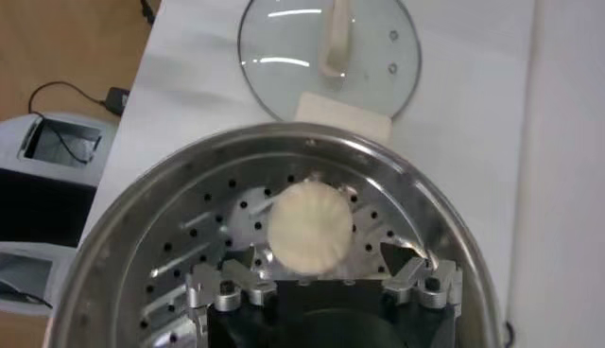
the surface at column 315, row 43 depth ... 475 mm.
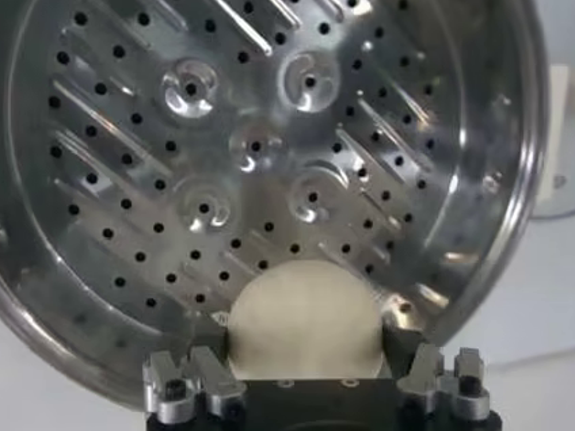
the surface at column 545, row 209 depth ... 505 mm.
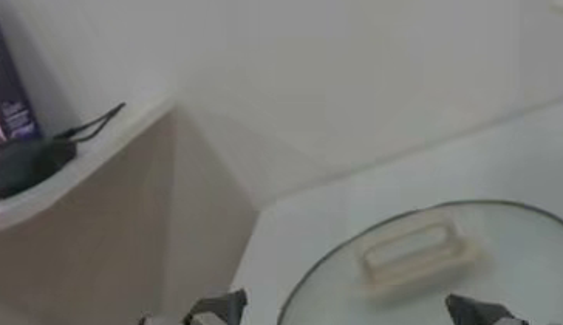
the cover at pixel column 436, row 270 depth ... 408 mm.
